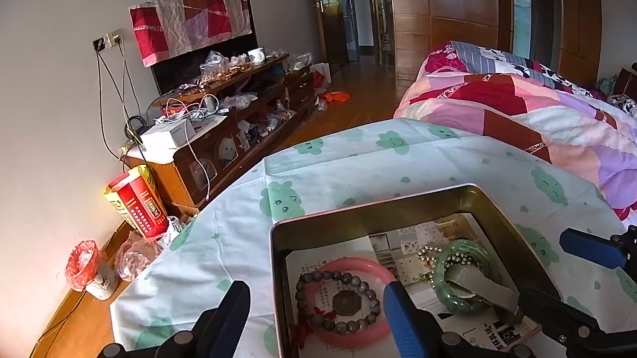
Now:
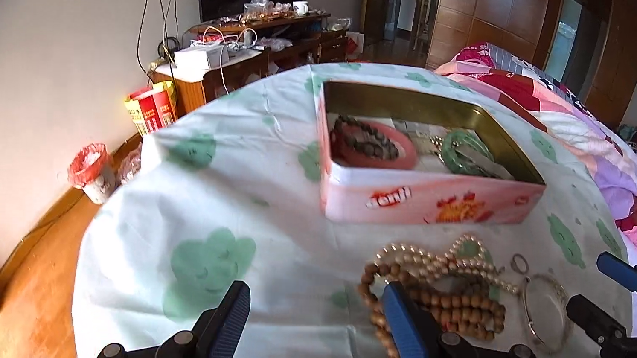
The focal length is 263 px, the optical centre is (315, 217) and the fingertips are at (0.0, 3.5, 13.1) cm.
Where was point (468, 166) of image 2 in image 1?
[466, 300]
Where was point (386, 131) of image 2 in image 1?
[363, 269]
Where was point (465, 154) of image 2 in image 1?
[461, 283]
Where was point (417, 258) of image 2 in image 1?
out of view
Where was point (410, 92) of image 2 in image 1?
[383, 202]
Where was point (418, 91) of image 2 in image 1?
[393, 198]
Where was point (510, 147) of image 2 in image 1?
[515, 241]
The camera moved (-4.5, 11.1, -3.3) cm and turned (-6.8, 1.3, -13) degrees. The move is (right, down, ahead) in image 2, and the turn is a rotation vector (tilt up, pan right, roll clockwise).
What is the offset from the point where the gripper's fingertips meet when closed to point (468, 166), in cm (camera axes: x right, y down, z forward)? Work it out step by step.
Match in image 1: (466, 300)
Lens distortion: too large to triangulate
Estimated depth ≈ 20.6 cm
Right of the camera ≈ 13.8 cm
Down from the camera ≈ -4.7 cm
Offset = (right, down, depth) − fingertips = (13.8, -4.7, 20.6) − (0.0, 3.5, 13.1) = (13.8, -8.2, 7.5) cm
Is that point where the fingertips would close? no
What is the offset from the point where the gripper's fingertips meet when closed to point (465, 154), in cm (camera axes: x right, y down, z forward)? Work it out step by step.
Match in image 1: (461, 283)
Lens distortion: too large to triangulate
Estimated depth ≈ 21.2 cm
Right of the camera ≈ 14.0 cm
Down from the camera ≈ -5.9 cm
Offset = (right, down, depth) − fingertips = (14.0, -5.9, 21.2) − (0.0, 3.5, 13.1) = (14.0, -9.4, 8.1) cm
Is that point where the fingertips would close? no
